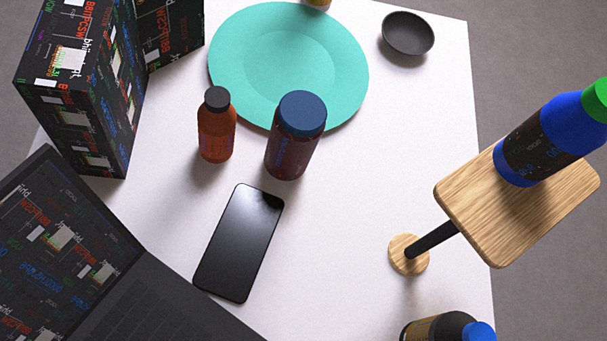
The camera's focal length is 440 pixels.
Q1. Distance from camera: which is greater, point (332, 141) or the bottle at (216, 125)?
A1. point (332, 141)

Q2. Could you estimate how far the box at (87, 82) is from the camera in mm?
A2. 402

Q3. What's the z-distance of the bowl at (407, 33) from the camera in mm?
A3. 777

Q4. depth of point (437, 256)
[mm]
A4. 616

Q5. Is the jar at (295, 134) out past 300 mm from the camera? Answer yes or no.
A5. Yes

Q6. Tell me the distance from the camera to point (326, 29). [mm]
A6. 737

